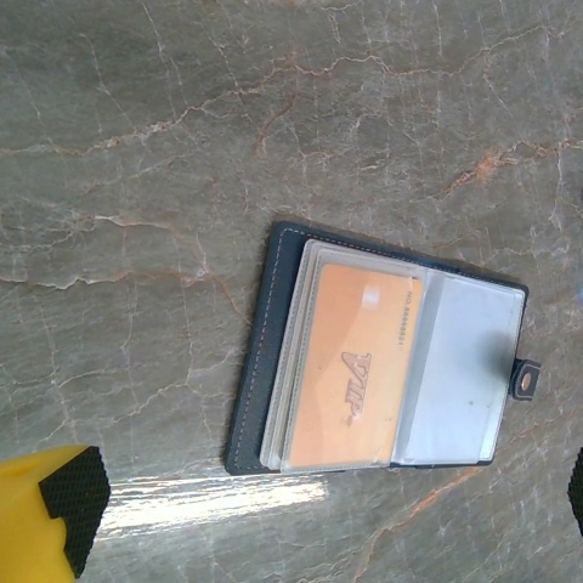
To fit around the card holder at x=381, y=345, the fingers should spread ten centimetres.
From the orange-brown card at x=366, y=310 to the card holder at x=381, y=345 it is two centimetres.
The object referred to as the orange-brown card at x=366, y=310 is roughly nine centimetres long.
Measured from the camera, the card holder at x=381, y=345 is twenty-one centimetres away.
